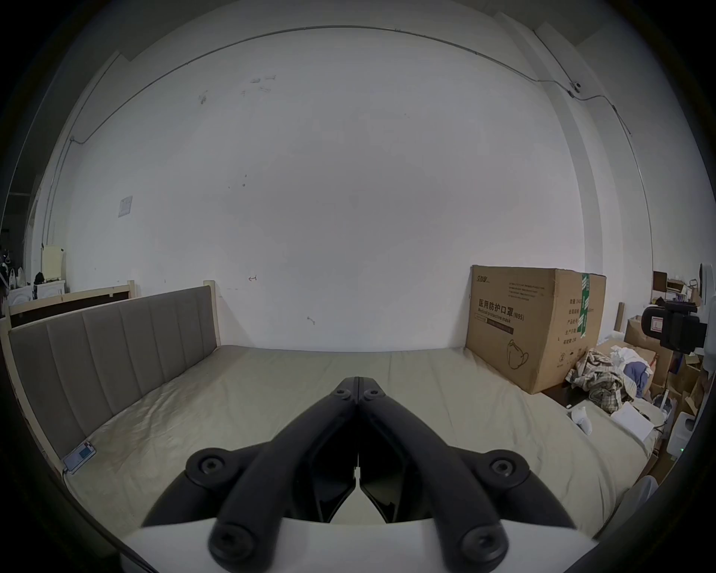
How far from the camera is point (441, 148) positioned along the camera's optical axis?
1.051m

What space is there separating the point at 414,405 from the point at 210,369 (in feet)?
2.885

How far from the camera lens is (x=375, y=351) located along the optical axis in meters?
1.153

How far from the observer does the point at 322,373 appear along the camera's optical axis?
2.835 feet

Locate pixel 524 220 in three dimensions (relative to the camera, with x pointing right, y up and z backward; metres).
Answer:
(1.139, 0.460, -1.113)

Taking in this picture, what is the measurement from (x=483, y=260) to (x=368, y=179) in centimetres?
82.4

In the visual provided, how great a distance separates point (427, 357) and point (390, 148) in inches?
46.81

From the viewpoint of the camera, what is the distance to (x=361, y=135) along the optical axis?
3.380ft

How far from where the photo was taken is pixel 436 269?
1.126 m

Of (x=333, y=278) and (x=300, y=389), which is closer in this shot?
(x=300, y=389)

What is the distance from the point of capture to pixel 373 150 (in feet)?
3.423

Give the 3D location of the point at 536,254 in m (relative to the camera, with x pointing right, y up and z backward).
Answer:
(1.261, 0.234, -1.140)

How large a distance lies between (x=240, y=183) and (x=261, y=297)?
0.691 m

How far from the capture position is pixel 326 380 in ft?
2.643

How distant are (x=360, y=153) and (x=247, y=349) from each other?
1.287 m

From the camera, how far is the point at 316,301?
111.6 cm

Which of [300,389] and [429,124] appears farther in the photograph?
[429,124]

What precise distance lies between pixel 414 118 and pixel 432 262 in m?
0.935

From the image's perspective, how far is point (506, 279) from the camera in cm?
83.5

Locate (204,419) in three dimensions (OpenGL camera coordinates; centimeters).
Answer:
(-47.7, -40.9, -45.4)
